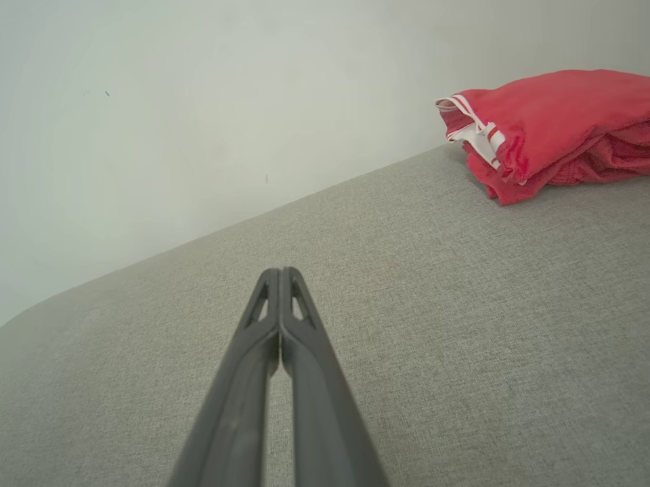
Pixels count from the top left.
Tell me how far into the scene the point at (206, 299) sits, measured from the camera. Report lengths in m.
Roughly 0.324 meters.
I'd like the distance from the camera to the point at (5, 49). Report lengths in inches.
Roughly 20.1 inches.
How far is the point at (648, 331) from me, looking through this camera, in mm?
Roughly 175 millimeters.
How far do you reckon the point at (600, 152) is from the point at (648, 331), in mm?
Roughly 141 millimeters.
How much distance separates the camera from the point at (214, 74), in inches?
Roughly 21.6 inches.
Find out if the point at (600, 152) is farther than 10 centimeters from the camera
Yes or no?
Yes.
